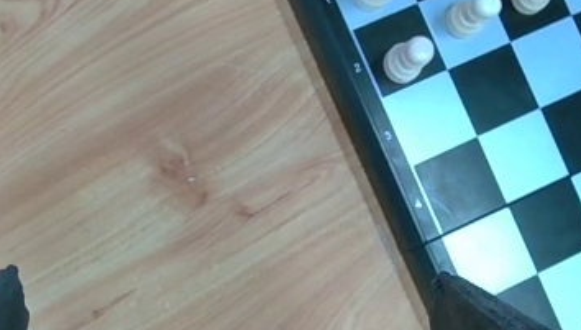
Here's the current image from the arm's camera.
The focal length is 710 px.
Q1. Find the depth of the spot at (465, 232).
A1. The spot at (465, 232) lies at roughly 30.9 centimeters from the camera.

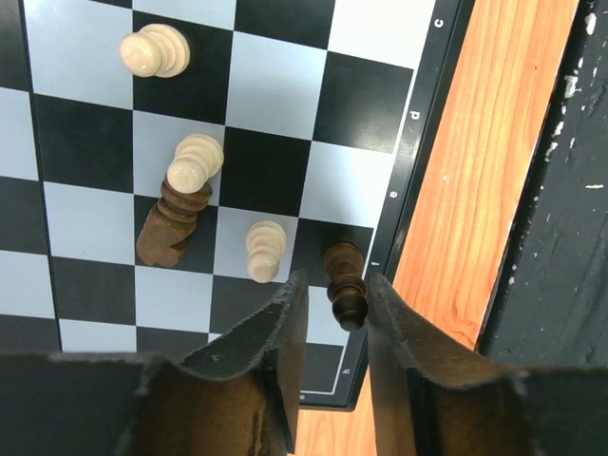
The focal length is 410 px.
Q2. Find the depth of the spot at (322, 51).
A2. The spot at (322, 51) lies at roughly 14.1 centimeters from the camera.

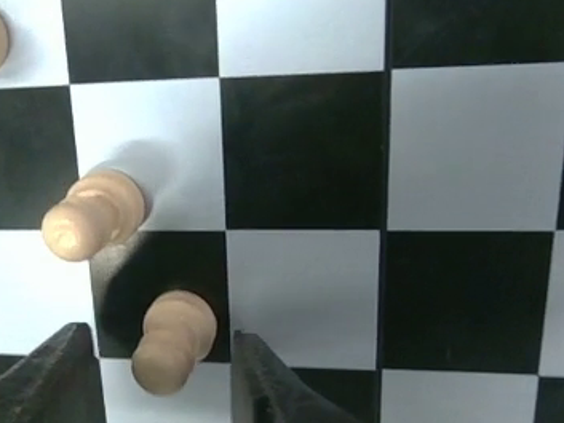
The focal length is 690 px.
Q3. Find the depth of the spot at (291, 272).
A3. The spot at (291, 272) lies at roughly 14.8 centimeters from the camera.

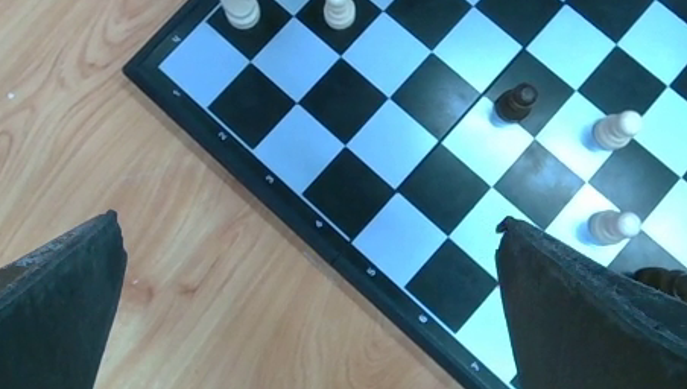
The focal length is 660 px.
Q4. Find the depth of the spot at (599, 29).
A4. The spot at (599, 29) lies at roughly 32.4 centimeters from the camera.

